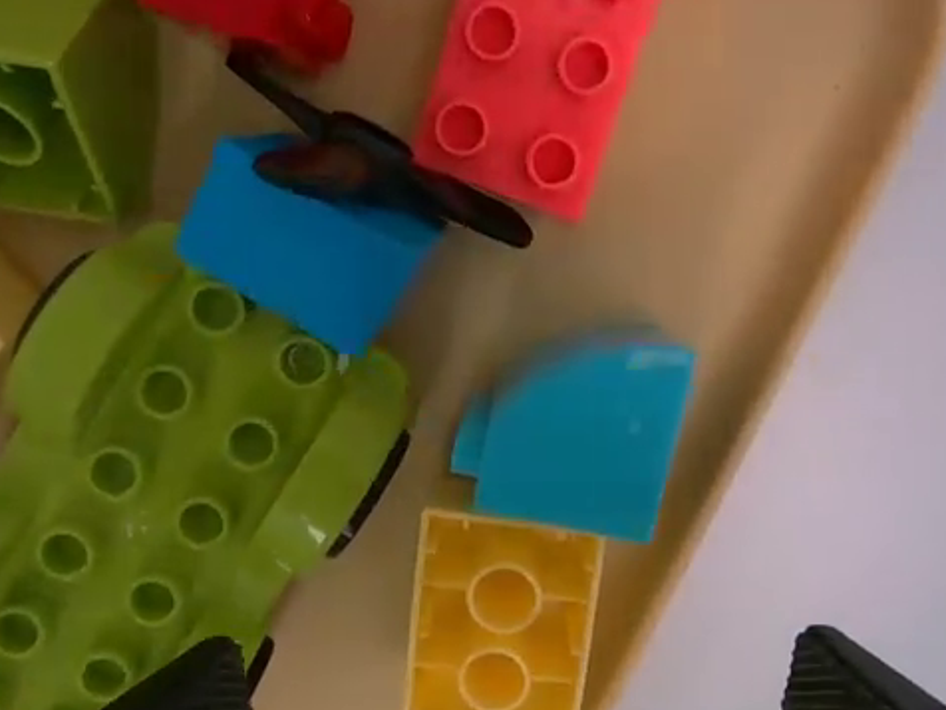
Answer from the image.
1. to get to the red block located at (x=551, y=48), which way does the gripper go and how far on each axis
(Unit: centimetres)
right by 0.6, up by 6.7, forward by 7.4
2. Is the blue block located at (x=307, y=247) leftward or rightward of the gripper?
left
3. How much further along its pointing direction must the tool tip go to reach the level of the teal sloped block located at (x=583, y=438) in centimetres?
3.7
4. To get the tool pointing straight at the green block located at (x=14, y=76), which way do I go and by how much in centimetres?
left by 7.7, up by 6.4
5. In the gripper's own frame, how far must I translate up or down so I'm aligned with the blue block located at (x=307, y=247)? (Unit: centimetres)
up by 4.1
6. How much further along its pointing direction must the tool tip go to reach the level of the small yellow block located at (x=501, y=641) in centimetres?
3.7
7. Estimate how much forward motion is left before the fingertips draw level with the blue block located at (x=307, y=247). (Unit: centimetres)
4.3
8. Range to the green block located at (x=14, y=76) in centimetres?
11.8
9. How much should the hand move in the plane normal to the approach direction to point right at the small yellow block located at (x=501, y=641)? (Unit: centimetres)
left by 0.3, down by 3.0
